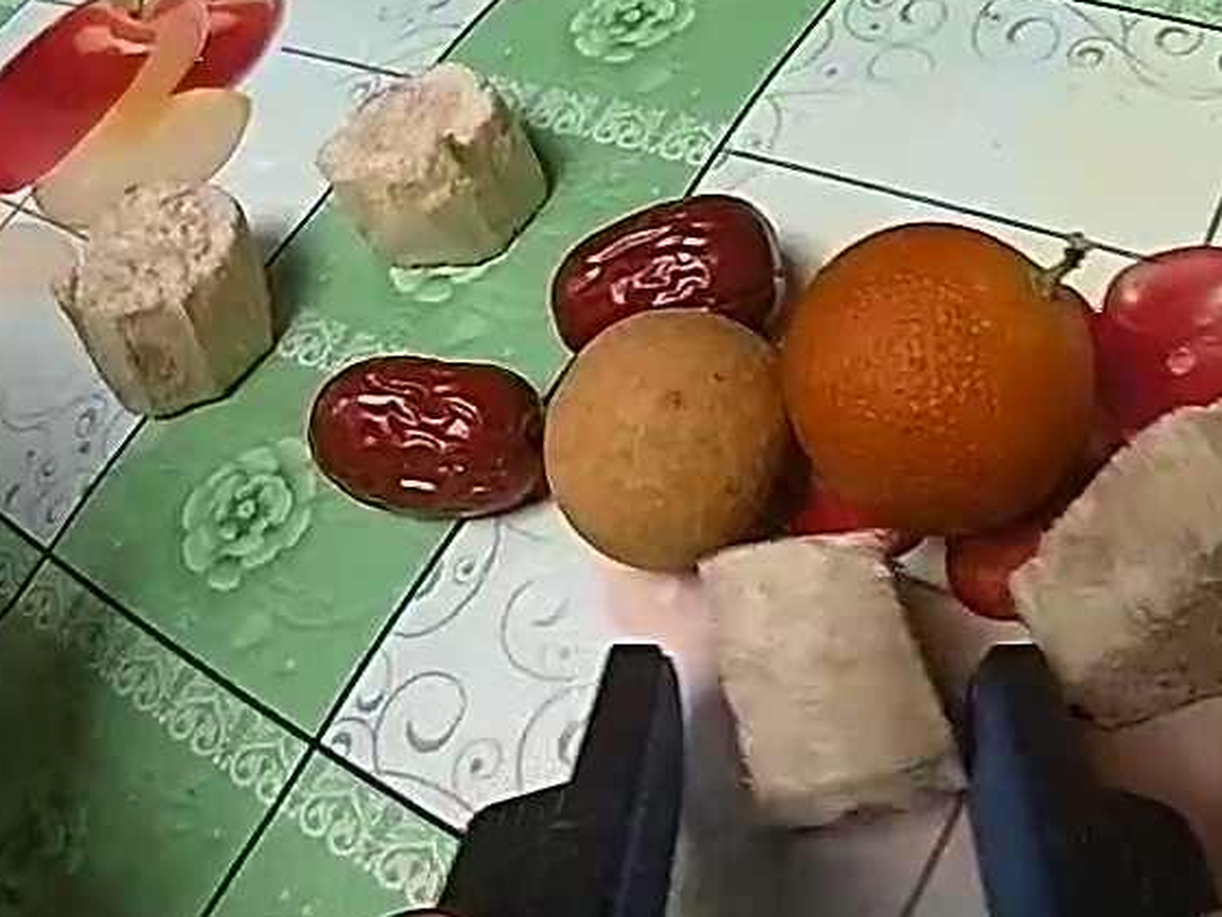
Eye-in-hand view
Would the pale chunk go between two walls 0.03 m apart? Yes.
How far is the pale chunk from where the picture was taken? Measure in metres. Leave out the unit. 0.11
